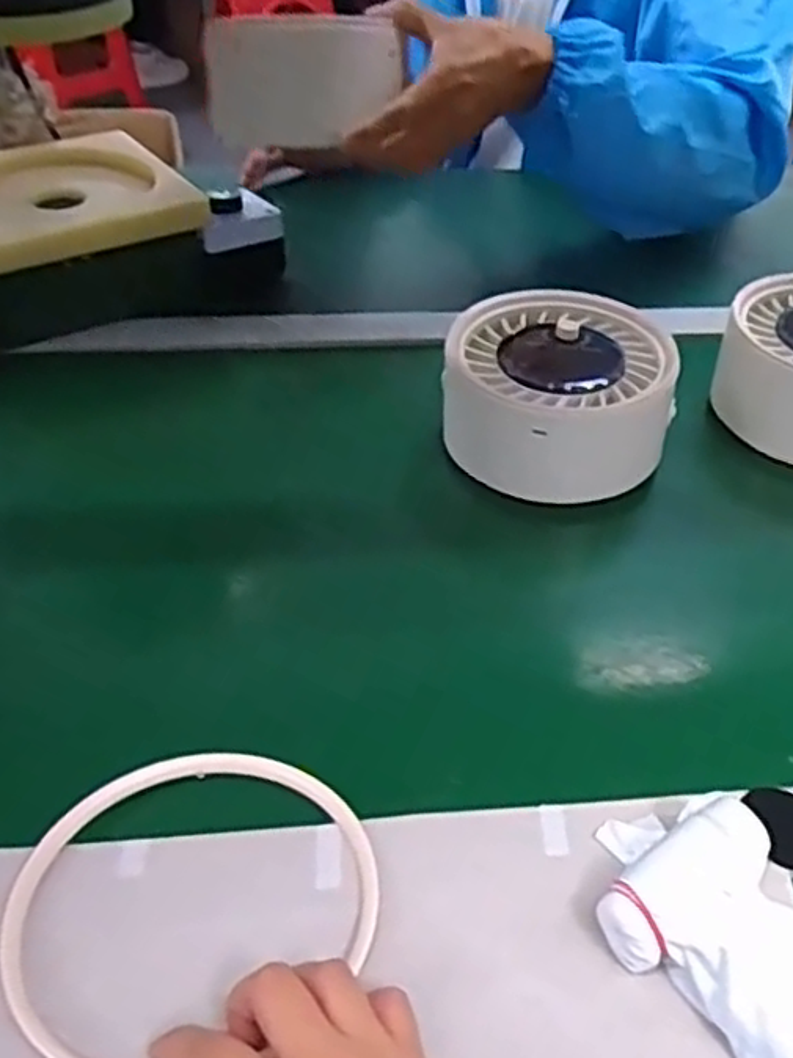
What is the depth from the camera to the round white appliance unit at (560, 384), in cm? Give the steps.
Edges: (441, 397), (676, 397)
Physical size across the line of sight ≈ 14.8 cm
Size in the image = 676 - 441 = 235 px
Focal length ≈ 970 px
Distance = focal length × physical size / size in the image = 970 × 14.8 / 235 = 61.1 cm
